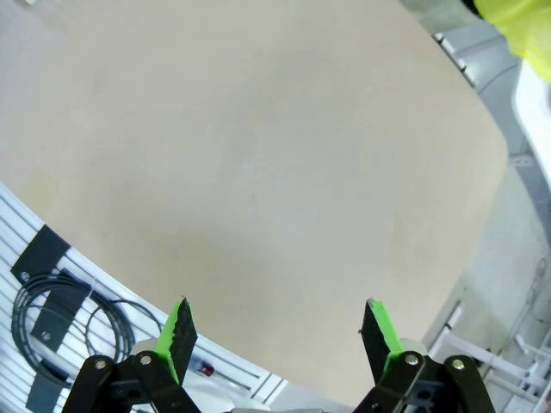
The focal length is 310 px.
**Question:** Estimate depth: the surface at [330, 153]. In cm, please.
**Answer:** Roughly 40 cm from the viewpoint.

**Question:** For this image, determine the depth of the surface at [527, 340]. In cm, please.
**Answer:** The surface at [527, 340] sits about 203 cm away.

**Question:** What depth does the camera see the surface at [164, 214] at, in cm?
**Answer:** 34 cm or so.

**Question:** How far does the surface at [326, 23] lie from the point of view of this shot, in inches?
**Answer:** Somewhere near 15 in.

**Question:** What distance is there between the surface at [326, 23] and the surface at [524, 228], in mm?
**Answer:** 2300 mm

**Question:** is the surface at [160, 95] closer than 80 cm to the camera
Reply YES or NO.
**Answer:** YES

